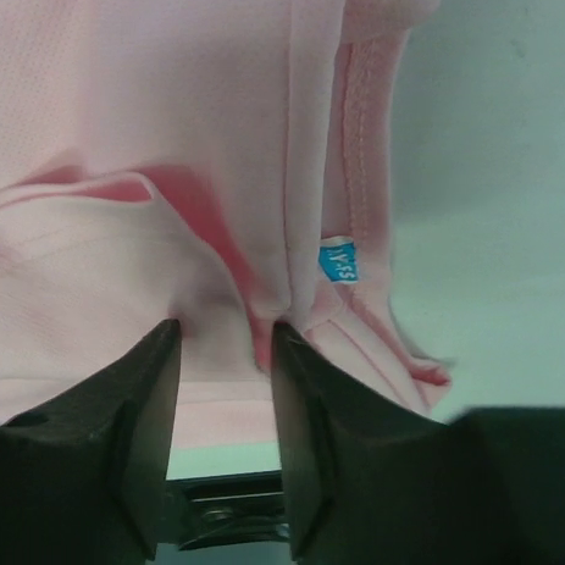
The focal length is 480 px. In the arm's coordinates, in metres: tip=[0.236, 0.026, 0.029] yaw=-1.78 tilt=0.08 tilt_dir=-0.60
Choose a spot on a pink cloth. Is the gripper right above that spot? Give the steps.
Pink cloth: at (88, 161)
Going straight down, the gripper lands at: (224, 315)
Offset right in the picture ≈ -0.036 m
Offset up in the picture ≈ 0.048 m
Picture right, in the arm's axes = (cos(yaw), sin(yaw)) = (cos(-1.78), sin(-1.78)) = (-0.208, -0.978)
Picture up, in the arm's axes = (-sin(yaw), cos(yaw)) = (0.978, -0.208)
Move = offset right × picture right + offset up × picture up = -0.036 × (-0.208, -0.978) + 0.048 × (0.978, -0.208) = (0.054, 0.025) m
New position = tip + move = (0.236, 0.026) + (0.054, 0.025) = (0.290, 0.051) m
Distance to move = √(0.054² + 0.025²) = 0.060 m
Lined up (within 0.02 m)? 0.060 ≥ 0.02, so no
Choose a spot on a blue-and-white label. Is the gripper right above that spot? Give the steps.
Blue-and-white label: at (338, 250)
Going straight down, the gripper lands at: (224, 315)
Offset right in the picture ≈ 0.037 m
Offset up in the picture ≈ 0.014 m
Picture right, in the arm's axes = (cos(yaw), sin(yaw)) = (cos(-1.78), sin(-1.78)) = (-0.208, -0.978)
Picture up, in the arm's axes = (-sin(yaw), cos(yaw)) = (0.978, -0.208)
Move = offset right × picture right + offset up × picture up = 0.037 × (-0.208, -0.978) + 0.014 × (0.978, -0.208) = (0.006, -0.039) m
New position = tip + move = (0.236, 0.026) + (0.006, -0.039) = (0.242, -0.013) m
Distance to move = √(0.006² + (-0.039)²) = 0.039 m
Lined up (within 0.02 m)? 0.039 ≥ 0.02, so no
